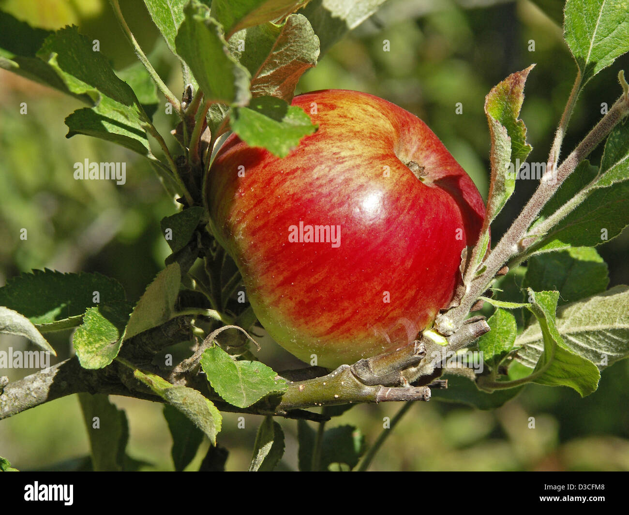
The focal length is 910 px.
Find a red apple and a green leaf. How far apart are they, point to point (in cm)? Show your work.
Red apple: pixel (352, 205), depth: about 24.2 cm
Green leaf: pixel (505, 139), depth: about 23.8 cm
Difference across the image: about 4.3 cm
Depth difference = 24.2 - 23.8 = 0.4 cm
Total distance = sqrt(difference across the image^2 + depth difference^2) = sqrt(4.3^2 + 0.4^2) = 4.3 cm
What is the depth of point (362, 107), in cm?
26.2
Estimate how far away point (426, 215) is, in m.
0.246
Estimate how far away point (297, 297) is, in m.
0.248
